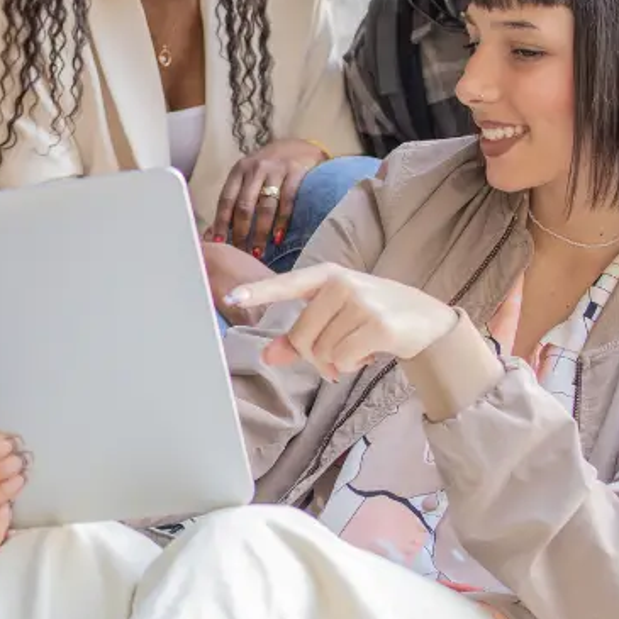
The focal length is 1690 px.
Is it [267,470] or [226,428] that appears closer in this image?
[226,428]

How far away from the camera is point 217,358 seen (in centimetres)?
131

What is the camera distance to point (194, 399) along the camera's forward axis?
52.2 inches

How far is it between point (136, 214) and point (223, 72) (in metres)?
1.36

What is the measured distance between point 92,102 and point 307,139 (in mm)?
347

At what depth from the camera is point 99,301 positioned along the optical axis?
4.28ft

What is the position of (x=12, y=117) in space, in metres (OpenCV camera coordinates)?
(-0.44, -0.28, 2.46)

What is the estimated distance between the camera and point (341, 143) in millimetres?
2661

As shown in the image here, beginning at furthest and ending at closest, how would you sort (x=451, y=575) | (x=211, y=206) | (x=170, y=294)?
(x=211, y=206) → (x=451, y=575) → (x=170, y=294)

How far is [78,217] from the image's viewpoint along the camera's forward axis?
128cm

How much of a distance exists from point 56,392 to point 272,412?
33 cm

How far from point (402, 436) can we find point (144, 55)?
1134mm

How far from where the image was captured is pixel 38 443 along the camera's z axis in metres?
1.39

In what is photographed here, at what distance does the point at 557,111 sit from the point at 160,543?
0.53 metres

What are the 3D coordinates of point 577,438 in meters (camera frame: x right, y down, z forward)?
(0.21, 0.10, 1.35)

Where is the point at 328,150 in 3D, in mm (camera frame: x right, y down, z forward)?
(29, -249, 2631)

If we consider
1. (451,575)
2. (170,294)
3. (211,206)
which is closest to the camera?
(170,294)

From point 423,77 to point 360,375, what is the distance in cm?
104

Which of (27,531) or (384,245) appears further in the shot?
(384,245)

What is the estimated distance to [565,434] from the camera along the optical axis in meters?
1.35

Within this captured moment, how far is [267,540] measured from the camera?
1.26 meters

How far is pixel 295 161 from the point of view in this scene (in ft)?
8.02

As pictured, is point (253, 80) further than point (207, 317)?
Yes
